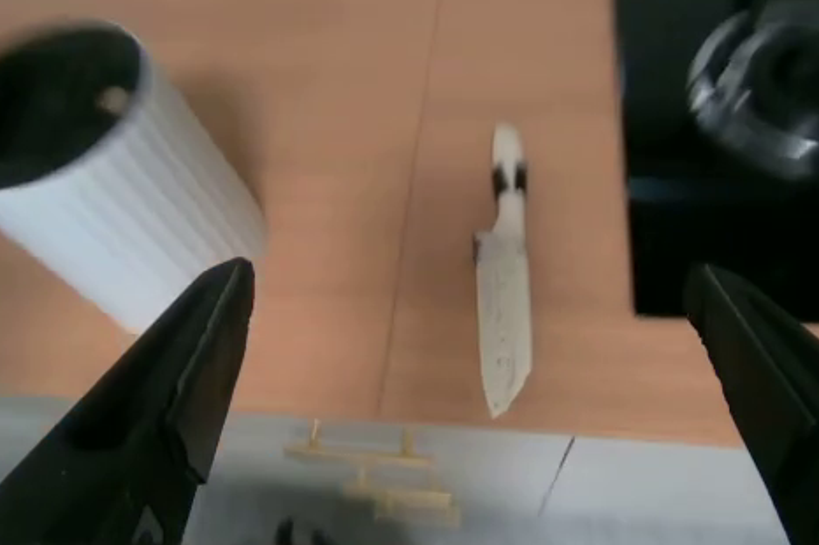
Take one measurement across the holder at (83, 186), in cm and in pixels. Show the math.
True size ~ 13.6 cm
Edge pixels: (15, 240), (187, 105)
Size in pixels = sqrt((187 - 15)**2 + (240 - 105)**2) = 219 px
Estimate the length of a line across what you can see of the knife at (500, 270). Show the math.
True size ~ 4.1 cm
Edge pixels: (477, 271), (528, 269)
Size in pixels = sqrt((528 - 477)**2 + (271 - 269)**2) = 51 px
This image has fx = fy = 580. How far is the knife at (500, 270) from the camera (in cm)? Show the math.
Depth = focal length * true size / size in pixels = 580 * 4.1 / 51 = 46.6 cm
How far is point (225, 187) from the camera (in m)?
0.445
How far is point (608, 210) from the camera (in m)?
0.492
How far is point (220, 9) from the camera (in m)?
0.675
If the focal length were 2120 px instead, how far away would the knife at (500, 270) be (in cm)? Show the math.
Depth = focal length * true size / size in pixels = 2120 * 4.1 / 51 = 170.4 cm
